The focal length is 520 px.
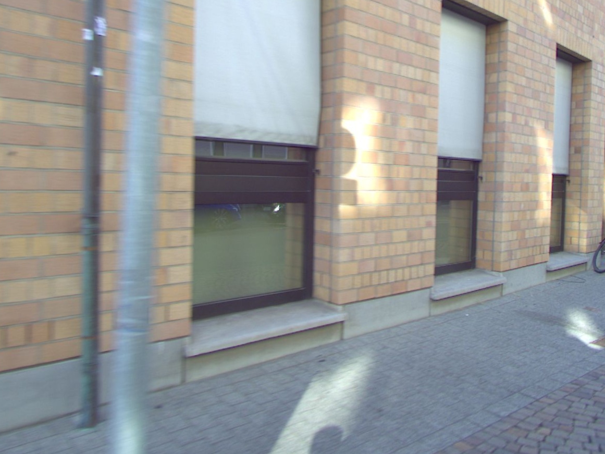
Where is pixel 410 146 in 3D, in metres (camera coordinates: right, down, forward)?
(1.12, -0.80, 5.30)

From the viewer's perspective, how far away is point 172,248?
3.62m

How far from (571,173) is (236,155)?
6690 millimetres

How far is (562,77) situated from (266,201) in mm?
6196

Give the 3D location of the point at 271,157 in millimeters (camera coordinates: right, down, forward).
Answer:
(-272, -593, 4569)

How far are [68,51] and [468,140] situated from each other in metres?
4.95

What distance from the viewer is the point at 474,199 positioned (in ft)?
22.7

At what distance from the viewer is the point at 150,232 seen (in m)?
3.53

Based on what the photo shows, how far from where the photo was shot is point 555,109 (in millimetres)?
8216

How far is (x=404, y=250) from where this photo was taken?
5.36 m

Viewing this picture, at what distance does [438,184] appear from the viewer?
5.63m

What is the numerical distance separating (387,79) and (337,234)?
5.09 ft

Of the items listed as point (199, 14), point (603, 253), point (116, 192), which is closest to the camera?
point (199, 14)

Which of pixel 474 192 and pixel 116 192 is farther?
pixel 474 192

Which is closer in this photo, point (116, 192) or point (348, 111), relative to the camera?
point (116, 192)

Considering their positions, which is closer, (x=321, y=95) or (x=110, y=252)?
(x=110, y=252)

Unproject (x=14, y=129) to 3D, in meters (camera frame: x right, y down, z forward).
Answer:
(-1.64, -0.54, 2.93)

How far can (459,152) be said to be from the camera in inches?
254

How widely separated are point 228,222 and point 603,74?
7.55 metres

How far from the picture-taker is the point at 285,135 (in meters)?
4.60

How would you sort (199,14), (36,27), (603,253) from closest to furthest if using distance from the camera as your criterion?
(199,14) → (36,27) → (603,253)

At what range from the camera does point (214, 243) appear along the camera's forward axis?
4518 millimetres

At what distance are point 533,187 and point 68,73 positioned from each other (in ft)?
20.4
